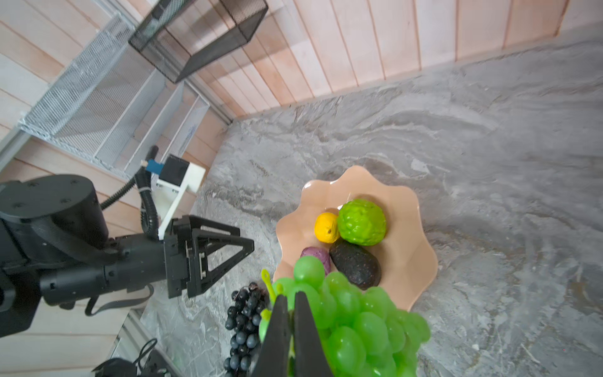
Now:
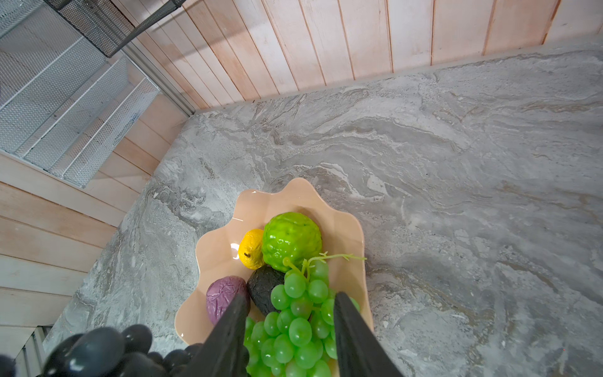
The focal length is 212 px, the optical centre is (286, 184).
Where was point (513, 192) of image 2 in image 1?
[536, 160]
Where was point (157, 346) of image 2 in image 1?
hidden
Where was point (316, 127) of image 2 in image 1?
[356, 124]
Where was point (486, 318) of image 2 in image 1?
[519, 253]
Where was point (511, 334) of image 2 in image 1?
[539, 261]
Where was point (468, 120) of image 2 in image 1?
[494, 106]
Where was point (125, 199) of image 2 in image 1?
[184, 201]
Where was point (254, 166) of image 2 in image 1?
[305, 162]
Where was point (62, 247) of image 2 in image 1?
hidden
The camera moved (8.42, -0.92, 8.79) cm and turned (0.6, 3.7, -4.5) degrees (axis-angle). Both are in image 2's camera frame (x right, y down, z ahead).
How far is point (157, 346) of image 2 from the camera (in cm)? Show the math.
Match in image 1: hidden, so can't triangulate
Depth ≈ 34.5 cm
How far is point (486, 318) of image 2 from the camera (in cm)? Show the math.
Match in image 1: (519, 253)
Lens distortion: small, but non-square pixels can throw off triangulation
Depth ≈ 19.1 cm
